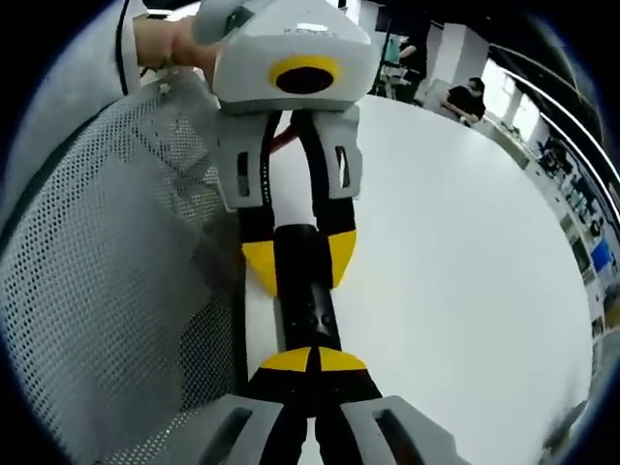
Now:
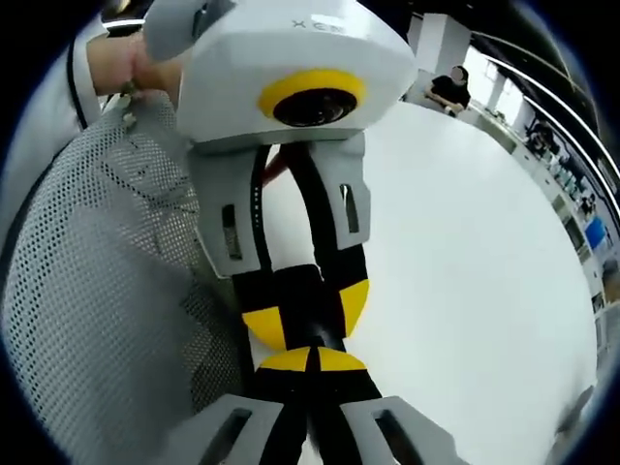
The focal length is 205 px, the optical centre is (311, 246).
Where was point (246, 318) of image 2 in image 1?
[245, 248]
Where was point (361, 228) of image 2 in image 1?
[352, 183]
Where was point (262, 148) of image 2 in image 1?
[274, 113]
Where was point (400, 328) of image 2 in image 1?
[389, 292]
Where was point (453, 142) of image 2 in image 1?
[462, 148]
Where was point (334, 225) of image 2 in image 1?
[328, 177]
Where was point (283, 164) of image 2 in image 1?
[293, 134]
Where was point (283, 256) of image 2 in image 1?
[286, 214]
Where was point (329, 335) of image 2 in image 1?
[319, 289]
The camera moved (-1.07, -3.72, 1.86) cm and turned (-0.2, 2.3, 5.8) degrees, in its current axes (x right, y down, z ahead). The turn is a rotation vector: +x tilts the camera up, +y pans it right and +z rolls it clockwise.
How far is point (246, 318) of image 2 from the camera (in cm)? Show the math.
Same point in image 1: (245, 248)
Lens distortion: small
Without the rotation = (245, 248) rotated by (0.2, -2.3, -5.8) degrees = (236, 254)
Shift in y = 254 - 318 = -64 px
Pixels from centre = 254 - 246 = 8 px
Depth = (focal length * move down - pixels from centre * move ahead) / shift = (205 * (-3.72) - 8 * 1.86) / (-64) = (-762.6 - 14.88) / (-64) = -777.48 / (-64) = 12.1 cm
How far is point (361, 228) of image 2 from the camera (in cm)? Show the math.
Same point in image 1: (352, 183)
Lens distortion: small
Without the rotation = (352, 183) rotated by (0.2, -2.3, -5.8) degrees = (337, 179)
Shift in y = 179 - 228 = -49 px
Pixels from centre = 179 - 246 = -67 px
Depth = (focal length * move down - pixels from centre * move ahead) / shift = (205 * (-3.72) - (-67) * 1.86) / (-49) = (-762.6 - (-124.62)) / (-49) = -637.98 / (-49) = 13.0 cm
